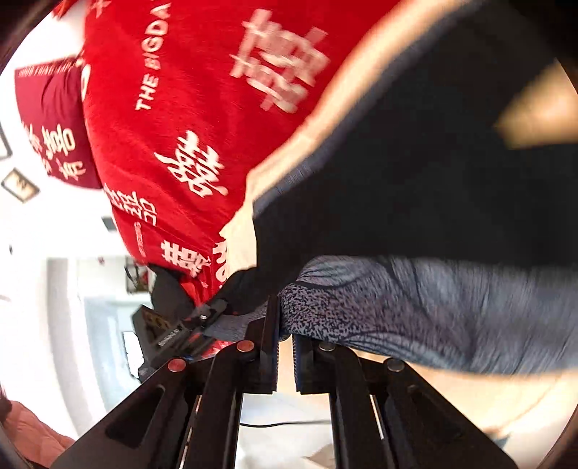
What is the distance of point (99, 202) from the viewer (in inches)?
42.40

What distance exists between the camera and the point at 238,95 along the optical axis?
12.27 inches

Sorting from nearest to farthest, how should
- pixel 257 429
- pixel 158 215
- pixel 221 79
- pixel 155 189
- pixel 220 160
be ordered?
1. pixel 221 79
2. pixel 220 160
3. pixel 155 189
4. pixel 158 215
5. pixel 257 429

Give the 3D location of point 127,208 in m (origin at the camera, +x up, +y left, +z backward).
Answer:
(0.139, 0.610, -0.703)

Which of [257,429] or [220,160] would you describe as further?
[257,429]

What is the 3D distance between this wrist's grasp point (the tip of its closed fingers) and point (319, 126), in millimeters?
318

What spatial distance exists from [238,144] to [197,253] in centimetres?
76.3

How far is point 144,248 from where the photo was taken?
3.523ft

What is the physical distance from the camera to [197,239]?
32.58 inches

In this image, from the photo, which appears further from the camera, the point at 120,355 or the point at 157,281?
the point at 120,355

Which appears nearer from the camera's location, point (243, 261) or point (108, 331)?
point (243, 261)

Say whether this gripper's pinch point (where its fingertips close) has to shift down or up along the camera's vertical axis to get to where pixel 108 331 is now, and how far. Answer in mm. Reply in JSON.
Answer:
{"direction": "down", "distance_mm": 1464}

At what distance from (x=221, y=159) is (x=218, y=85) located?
0.171 metres

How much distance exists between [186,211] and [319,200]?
45.7 centimetres

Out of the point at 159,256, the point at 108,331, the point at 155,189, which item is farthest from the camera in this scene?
the point at 108,331

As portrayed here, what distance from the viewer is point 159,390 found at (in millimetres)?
50

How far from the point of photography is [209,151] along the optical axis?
42.7 cm

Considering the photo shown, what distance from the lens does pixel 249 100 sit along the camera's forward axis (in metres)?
0.318

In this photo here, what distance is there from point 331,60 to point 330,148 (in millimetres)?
139

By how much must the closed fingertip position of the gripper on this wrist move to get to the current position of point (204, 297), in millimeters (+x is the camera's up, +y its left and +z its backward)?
(-260, 451, -1039)

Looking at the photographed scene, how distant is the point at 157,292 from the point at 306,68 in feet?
5.000

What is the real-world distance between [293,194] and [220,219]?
0.345 m

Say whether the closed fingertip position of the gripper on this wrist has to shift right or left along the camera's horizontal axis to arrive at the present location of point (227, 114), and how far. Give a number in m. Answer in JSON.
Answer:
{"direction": "left", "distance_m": 0.107}

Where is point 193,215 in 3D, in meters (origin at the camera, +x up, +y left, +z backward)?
(0.089, 0.284, -0.648)

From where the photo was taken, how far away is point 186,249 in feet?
3.283

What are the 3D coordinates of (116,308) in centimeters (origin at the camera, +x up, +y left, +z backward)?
(-108.3, 283.3, -286.4)

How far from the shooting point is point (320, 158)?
1.082 ft
